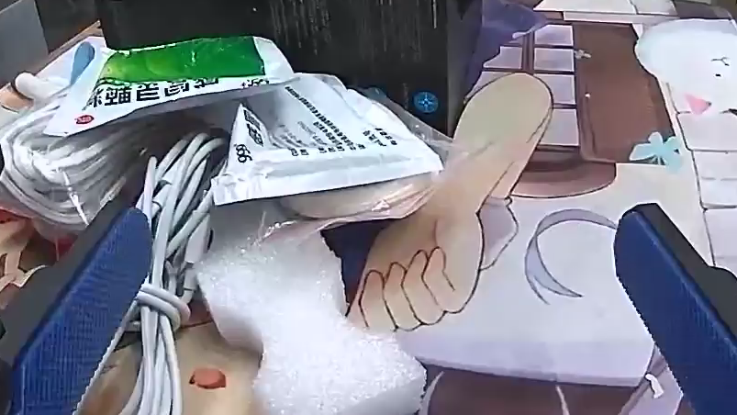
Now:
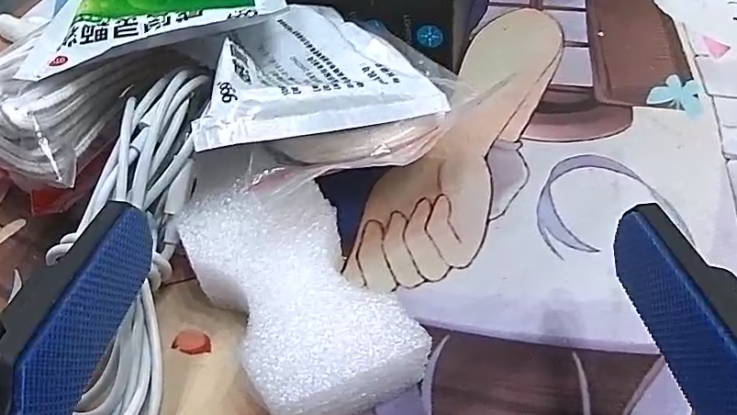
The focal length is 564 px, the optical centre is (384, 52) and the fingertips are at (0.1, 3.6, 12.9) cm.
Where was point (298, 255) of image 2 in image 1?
[307, 299]
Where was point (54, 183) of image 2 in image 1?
[79, 231]
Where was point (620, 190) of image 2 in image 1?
[602, 241]
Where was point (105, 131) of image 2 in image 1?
[128, 186]
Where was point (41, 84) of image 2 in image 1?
[69, 141]
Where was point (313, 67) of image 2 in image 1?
[318, 131]
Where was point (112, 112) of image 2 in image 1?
[134, 169]
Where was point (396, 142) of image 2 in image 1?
[394, 198]
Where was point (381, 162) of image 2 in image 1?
[381, 216]
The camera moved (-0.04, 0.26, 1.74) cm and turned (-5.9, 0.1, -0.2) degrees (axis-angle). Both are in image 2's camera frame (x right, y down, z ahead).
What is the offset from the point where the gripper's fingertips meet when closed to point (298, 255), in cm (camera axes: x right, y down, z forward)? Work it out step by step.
In image 1: (307, 299)
Lens distortion: too large to triangulate
Depth by eye ≈ 12.6 cm
Right of the camera ≈ -2.0 cm
Down from the camera ≈ 4.8 cm
Offset = (right, down, depth) - fingertips = (-2.0, 4.8, 12.6) - (0.1, 3.6, 12.9) = (-2.1, 1.2, -0.3) cm
Between the fingers? maybe
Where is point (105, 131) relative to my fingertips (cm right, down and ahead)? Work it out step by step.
In image 1: (128, 186)
Lens distortion: large, but it mostly cancels out here
Corrected for the turn = (128, 186) rotated by (5.9, -0.1, 0.2) degrees = (131, 125)
Shift in x = 131 - 105 = 26 px
Pixels from centre = 131 - 384 = -253 px
Depth = (focal length · move right - pixels from centre · move ahead) / shift = (564 · (-0.04) - (-253) · 1.74) / 26 = (-22.56 - (-440.22)) / 26 = 417.66 / 26 = 16.1 cm
Right of the camera ≈ -8.9 cm
Down from the camera ≈ 2.5 cm
Offset = (right, down, depth) - fingertips = (-8.9, 2.5, 16.1) - (0.1, 3.6, 12.9) = (-9.0, -1.1, 3.2) cm
Between the fingers? no
